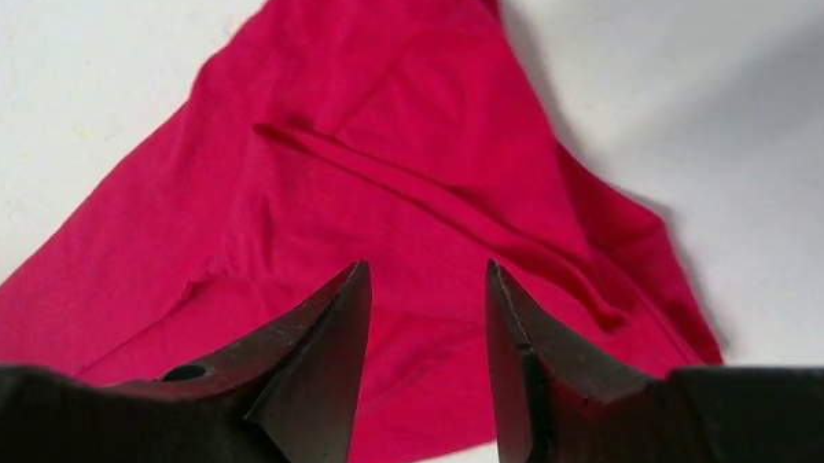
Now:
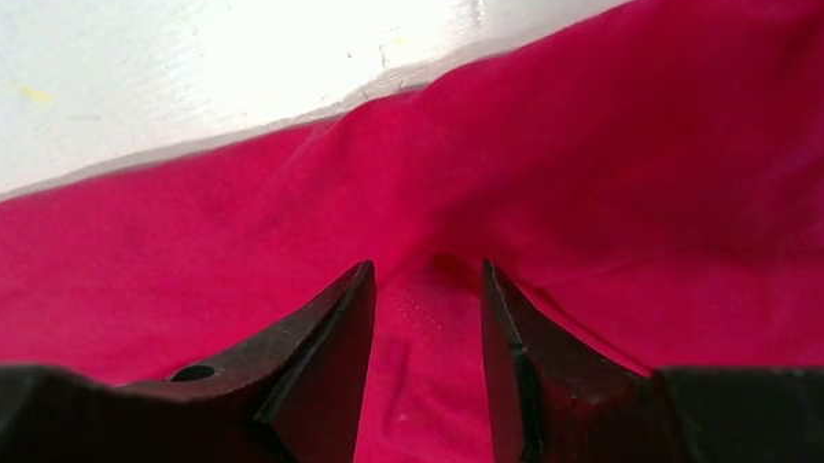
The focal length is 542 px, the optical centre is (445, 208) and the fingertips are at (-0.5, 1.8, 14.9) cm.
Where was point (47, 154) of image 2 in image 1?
[95, 170]
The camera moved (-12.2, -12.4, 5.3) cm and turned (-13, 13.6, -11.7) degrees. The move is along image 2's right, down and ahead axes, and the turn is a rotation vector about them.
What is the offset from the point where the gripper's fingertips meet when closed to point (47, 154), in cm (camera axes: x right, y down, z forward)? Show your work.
In image 1: (95, 170)
Lens distortion: small
With the camera's turn undone = (95, 170) rotated by (13, -13.6, 11.7) degrees = (-124, -91)
Disparity in y = -91 - 154 = -245 px
Pixels from centre = -91 - 208 = -299 px
Depth = (focal length × move down - pixels from centre × move ahead) / disparity = (542 × (-12.4) - (-299) × 5.3) / (-245) = (-6720.8 - (-1584.7)) / (-245) = -5136.1 / (-245) = 21.0 cm
Right of the camera ≈ -15.7 cm
Down from the camera ≈ -2.1 cm
From the fingertips = (right, down, depth) - fingertips = (-15.7, -2.1, 21.0) - (-0.5, 1.8, 14.9) = (-15.2, -3.9, 6.1) cm
If I closed now, would that point be between the fingertips? no
